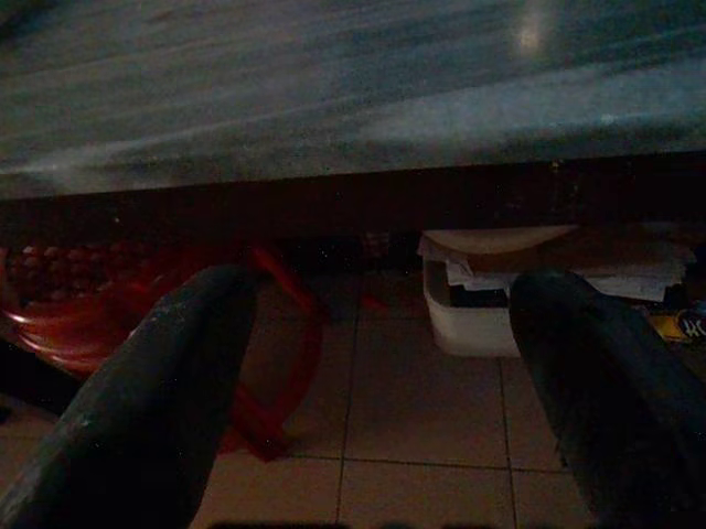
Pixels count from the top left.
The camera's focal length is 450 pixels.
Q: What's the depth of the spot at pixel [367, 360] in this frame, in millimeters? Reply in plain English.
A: The spot at pixel [367, 360] sits about 875 mm away.
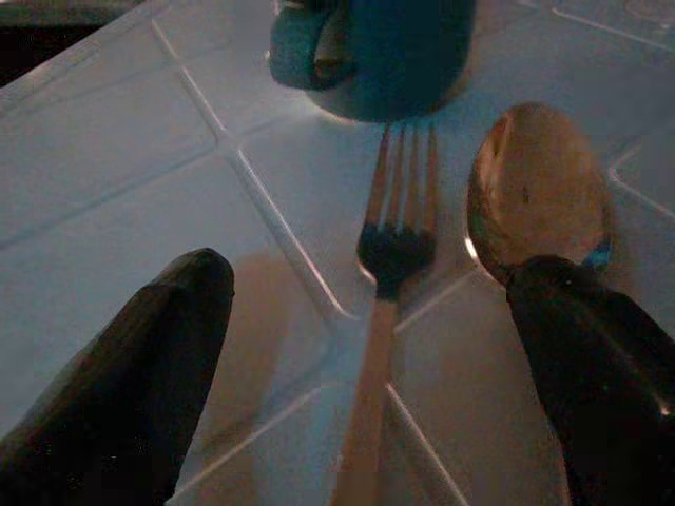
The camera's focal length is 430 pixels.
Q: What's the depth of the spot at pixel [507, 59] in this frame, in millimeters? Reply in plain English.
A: The spot at pixel [507, 59] sits about 186 mm away.
